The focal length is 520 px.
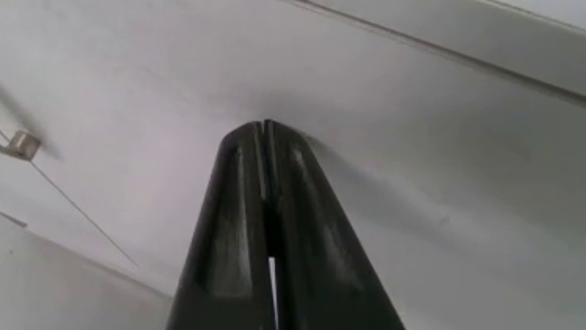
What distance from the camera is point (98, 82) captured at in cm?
15.7

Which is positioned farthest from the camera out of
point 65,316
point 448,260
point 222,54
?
point 65,316

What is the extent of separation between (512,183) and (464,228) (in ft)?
0.107

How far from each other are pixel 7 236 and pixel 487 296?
91.0cm

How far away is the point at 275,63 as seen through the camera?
0.115 m

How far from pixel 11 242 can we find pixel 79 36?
2.914 feet

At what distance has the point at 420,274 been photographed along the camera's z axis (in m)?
0.200

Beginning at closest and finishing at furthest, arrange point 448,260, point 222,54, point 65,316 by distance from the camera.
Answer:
point 222,54
point 448,260
point 65,316

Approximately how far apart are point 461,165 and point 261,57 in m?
0.052

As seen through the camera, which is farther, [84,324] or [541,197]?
[84,324]

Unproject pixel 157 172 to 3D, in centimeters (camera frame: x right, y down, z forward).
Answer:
(-5.9, 0.3, 21.7)

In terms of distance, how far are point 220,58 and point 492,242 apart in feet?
0.302

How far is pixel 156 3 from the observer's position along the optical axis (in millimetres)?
110

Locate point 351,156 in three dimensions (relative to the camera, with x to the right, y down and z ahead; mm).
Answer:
(15, -2, 137)

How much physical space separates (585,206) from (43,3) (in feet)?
0.451

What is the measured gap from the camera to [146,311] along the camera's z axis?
877mm

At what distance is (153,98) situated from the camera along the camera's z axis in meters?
0.151

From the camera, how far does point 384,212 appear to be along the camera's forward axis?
0.163 meters

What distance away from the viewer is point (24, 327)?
0.847 m

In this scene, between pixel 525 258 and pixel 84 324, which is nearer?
pixel 525 258

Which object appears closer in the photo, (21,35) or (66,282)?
(21,35)

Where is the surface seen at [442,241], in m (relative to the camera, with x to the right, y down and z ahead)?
(0.045, 0.023, 0.164)

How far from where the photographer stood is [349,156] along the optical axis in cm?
13.8
